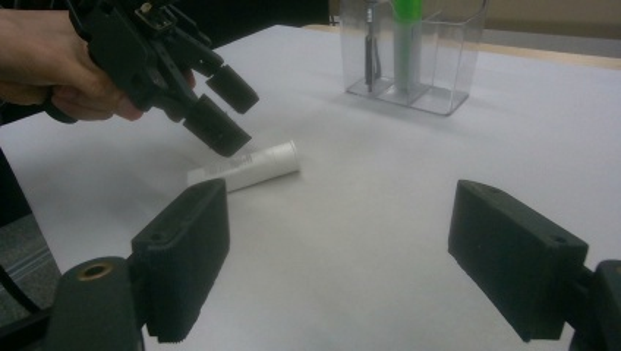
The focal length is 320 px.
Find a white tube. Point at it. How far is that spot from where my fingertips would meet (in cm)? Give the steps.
Where the fingertips would meet: at (335, 194), depth ≈ 11.2 cm
White tube: at (273, 163), depth ≈ 25.3 cm
Forward = object depth - fingertip depth = 25.3 - 11.2 = 14.1 cm
Right of the fingertips ≈ -3.8 cm
Down from the fingertips ≈ -1.6 cm
Total distance = sqrt(forward^2 + right^2 + down^2) = sqrt(14.1^2 + (-3.8)^2 + (-1.6)^2) = 14.7 cm
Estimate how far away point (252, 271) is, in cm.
19.8
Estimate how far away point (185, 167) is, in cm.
29.7
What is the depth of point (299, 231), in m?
0.219
